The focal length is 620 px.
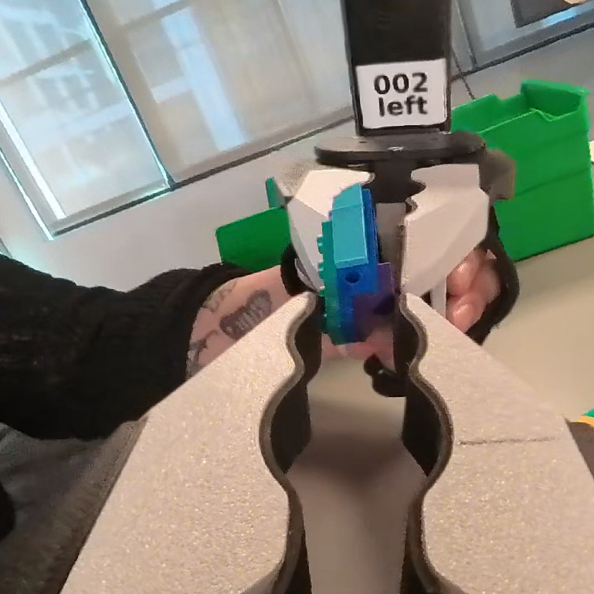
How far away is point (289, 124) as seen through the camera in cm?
299.7

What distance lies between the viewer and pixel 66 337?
436 mm

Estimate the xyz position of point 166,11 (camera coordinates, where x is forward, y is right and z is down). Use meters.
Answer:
(2.917, -0.544, -1.210)

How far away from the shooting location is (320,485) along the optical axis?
0.980 feet

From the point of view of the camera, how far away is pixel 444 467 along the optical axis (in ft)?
0.273

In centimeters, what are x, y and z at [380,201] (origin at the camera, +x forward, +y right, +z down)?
(25.9, 3.5, -3.7)

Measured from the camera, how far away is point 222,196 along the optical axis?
10.062ft

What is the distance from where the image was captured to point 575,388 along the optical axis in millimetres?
286

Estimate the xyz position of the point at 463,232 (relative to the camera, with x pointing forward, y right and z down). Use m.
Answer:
(0.184, 0.050, -0.018)

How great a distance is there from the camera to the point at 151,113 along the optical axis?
307.4 centimetres

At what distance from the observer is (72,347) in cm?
43.3

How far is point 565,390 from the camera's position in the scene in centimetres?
28.7

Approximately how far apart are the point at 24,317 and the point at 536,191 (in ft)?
1.196
